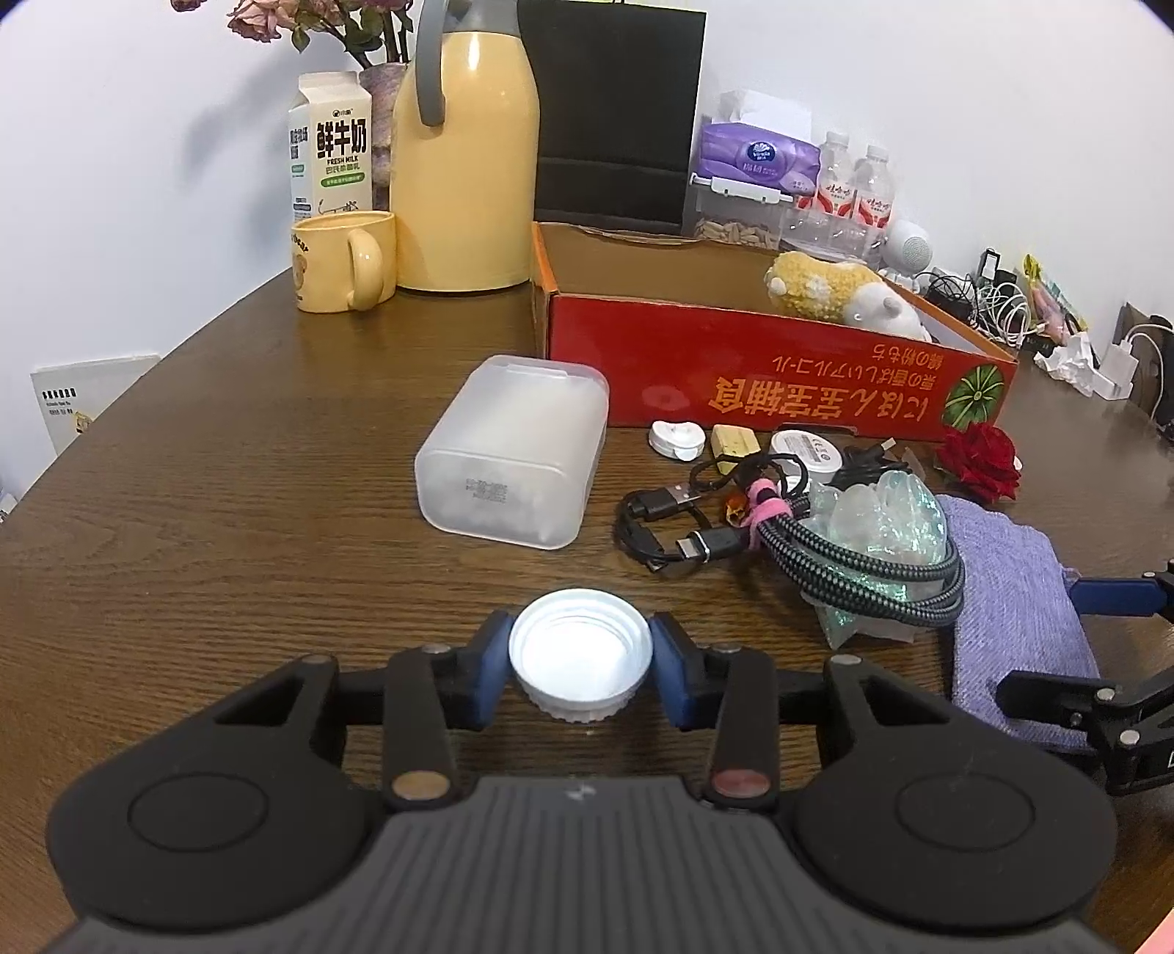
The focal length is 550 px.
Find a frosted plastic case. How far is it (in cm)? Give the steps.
Position in the image: (514, 448)
Endpoints: (430, 433), (597, 463)
Apparent size = sqrt((597 - 430)**2 + (463 - 433)**2) = 170 px
Physical size ~ 6.4 cm
Distance from the camera = focal length * physical size / apparent size = 550 * 6.4 / 170 = 20.7 cm
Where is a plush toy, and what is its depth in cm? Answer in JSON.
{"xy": [837, 294], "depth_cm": 37.0}
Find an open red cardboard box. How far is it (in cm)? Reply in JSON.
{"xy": [771, 382], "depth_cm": 27.7}
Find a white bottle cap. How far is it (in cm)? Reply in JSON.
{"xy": [580, 654], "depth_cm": 14.1}
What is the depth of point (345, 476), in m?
0.236
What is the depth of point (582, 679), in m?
0.135
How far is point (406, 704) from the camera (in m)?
0.080
